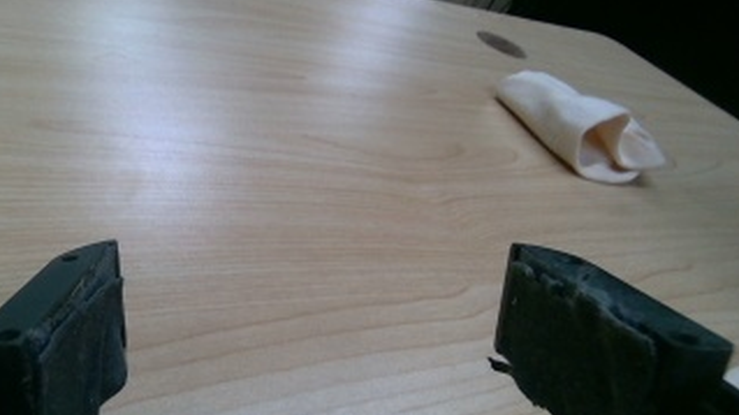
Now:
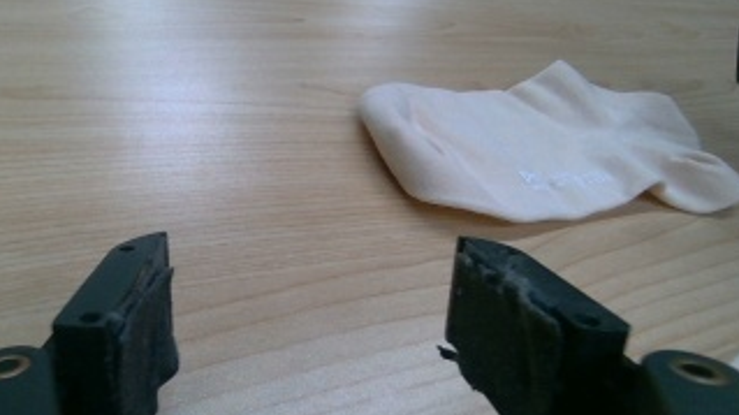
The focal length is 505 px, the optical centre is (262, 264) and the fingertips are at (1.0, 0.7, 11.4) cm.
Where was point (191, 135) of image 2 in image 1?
[205, 174]
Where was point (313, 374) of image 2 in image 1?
[319, 393]
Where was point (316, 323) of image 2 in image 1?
[320, 349]
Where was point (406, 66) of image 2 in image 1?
[396, 125]
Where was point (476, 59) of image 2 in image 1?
[456, 123]
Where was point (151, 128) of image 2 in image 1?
[169, 165]
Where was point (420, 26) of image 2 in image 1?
[406, 90]
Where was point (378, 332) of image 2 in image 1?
[377, 361]
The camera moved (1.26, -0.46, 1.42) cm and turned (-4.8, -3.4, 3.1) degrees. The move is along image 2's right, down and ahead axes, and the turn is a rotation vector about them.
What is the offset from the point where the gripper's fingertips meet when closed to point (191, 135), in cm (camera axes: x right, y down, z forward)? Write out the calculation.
Same point in image 1: (205, 174)
Lens distortion: small
Without the rotation = (205, 174) rotated by (4.8, 3.4, -3.1) degrees = (228, 133)
Shift in x = 228 − 191 = 37 px
Pixels from centre = 228 − 262 = -34 px
Depth = (focal length × move right − pixels from centre × move ahead) ÷ shift = (505 × 1.26 − (-34) × 1.42) ÷ 37 = (636.3 − (-48.28)) ÷ 37 = 684.58 ÷ 37 = 18.5 cm
Right of the camera = (x − centre x) × depth ÷ focal length = (191 − 262) × 18.5 ÷ 505 = -2.6 cm
Down from the camera = (y − centre y) × depth ÷ focal length = (135 − 264) × 18.5 ÷ 505 = -4.7 cm
Offset = (right, down, depth) − fingertips = (-2.6, -4.7, 18.5) − (1.0, 0.7, 11.4) = (-3.6, -5.4, 7.1) cm
Is that point where the fingertips would close? no
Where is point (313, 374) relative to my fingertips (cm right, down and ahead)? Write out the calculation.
Same point in image 1: (319, 393)
Lens distortion: small
Without the rotation = (319, 393) rotated by (4.8, 3.4, -3.1) degrees = (354, 346)
Shift in x = 354 − 313 = 41 px
Pixels from centre = 354 − 262 = 92 px
Depth = (focal length × move right − pixels from centre × move ahead) ÷ shift = (505 × 1.26 − 92 × 1.42) ÷ 41 = (636.3 − 130.64) ÷ 41 = 505.66 ÷ 41 = 12.3 cm
Right of the camera = (x − centre x) × depth ÷ focal length = (313 − 262) × 12.3 ÷ 505 = 1.2 cm
Down from the camera = (y − centre y) × depth ÷ focal length = (374 − 264) × 12.3 ÷ 505 = 2.7 cm
Offset = (right, down, depth) − fingertips = (1.2, 2.7, 12.3) − (1.0, 0.7, 11.4) = (0.2, 2.0, 0.9) cm
Is that point where the fingertips would close? no
